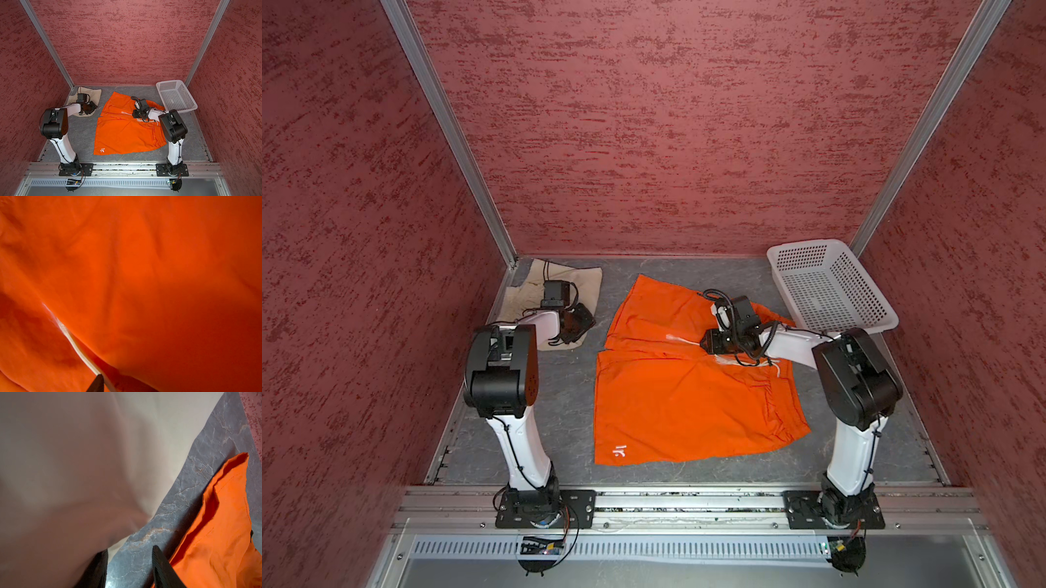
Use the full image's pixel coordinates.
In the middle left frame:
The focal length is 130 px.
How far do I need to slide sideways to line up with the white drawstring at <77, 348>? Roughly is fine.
Left by 5 centimetres.
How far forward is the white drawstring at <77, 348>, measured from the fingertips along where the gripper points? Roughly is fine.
3 centimetres.
